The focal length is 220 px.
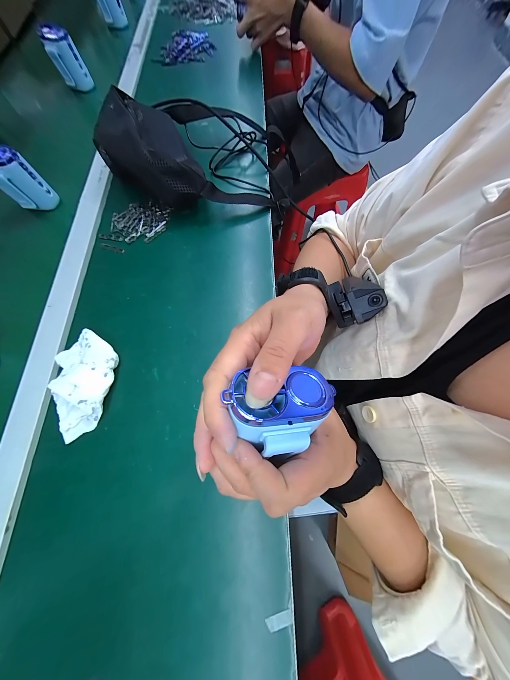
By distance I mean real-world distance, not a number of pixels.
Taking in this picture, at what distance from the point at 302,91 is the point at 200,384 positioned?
0.95 m

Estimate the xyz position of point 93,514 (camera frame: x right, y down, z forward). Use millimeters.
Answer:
(-175, 189, 234)

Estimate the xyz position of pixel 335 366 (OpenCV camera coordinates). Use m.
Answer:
(0.088, 0.030, 0.238)

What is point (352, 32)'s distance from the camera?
42.8cm

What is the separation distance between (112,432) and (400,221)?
38.1 cm

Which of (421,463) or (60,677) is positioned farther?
(60,677)

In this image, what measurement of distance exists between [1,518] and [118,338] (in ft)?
0.74

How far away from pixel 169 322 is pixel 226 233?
17.9 centimetres

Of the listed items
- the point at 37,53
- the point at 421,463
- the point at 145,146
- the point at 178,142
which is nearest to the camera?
the point at 421,463

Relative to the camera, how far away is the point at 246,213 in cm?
38.2

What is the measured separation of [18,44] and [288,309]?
1.23 metres

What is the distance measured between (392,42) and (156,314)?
0.69 m

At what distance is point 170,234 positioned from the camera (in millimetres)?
361

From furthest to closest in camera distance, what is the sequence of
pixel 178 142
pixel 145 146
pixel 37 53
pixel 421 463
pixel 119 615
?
pixel 37 53 → pixel 178 142 → pixel 145 146 → pixel 119 615 → pixel 421 463

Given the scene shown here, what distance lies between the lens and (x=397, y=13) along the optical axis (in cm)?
39.1

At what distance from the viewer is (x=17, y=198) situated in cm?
36.4

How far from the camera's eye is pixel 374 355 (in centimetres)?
19.5

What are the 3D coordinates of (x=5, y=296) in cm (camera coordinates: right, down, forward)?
(-79.7, -13.9, 69.2)

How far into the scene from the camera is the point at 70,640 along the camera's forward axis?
0.20 meters

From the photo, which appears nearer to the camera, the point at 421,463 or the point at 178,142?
the point at 421,463

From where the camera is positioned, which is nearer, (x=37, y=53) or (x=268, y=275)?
(x=268, y=275)

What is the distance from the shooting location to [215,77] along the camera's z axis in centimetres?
59.3

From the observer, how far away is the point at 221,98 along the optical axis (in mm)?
642
